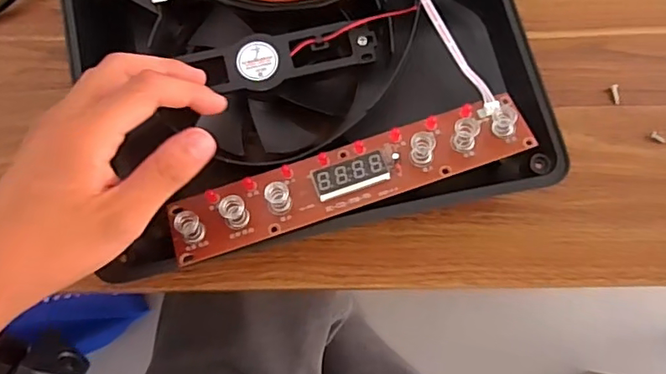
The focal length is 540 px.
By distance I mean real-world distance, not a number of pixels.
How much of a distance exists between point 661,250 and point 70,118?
0.357 metres

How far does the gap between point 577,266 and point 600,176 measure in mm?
65

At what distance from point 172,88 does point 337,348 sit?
0.325 meters

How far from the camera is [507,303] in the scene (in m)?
1.153

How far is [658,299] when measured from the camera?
1.076 metres

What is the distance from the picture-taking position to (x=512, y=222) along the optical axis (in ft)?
1.167

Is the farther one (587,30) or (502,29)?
(587,30)

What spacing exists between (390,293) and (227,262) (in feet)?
3.015

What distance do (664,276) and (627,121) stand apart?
0.107m

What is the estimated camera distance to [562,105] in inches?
14.78

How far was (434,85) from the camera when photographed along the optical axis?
37.6 cm

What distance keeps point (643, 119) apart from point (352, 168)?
22.0cm

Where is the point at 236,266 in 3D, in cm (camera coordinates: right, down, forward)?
(-6.3, 5.1, 35.0)

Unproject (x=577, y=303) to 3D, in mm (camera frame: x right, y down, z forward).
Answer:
(490, 233, 1084)

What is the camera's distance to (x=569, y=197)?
1.182 feet

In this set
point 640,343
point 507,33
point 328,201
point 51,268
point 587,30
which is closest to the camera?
point 51,268

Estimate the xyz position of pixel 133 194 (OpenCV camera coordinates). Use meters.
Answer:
(-0.093, 0.004, 0.251)

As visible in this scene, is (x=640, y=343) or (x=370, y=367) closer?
(x=370, y=367)

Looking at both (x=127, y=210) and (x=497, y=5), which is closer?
(x=127, y=210)

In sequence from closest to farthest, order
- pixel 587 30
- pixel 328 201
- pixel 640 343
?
pixel 328 201, pixel 587 30, pixel 640 343

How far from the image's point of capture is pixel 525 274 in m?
0.344

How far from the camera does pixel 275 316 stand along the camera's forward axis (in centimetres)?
41.9

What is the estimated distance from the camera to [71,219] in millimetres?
241
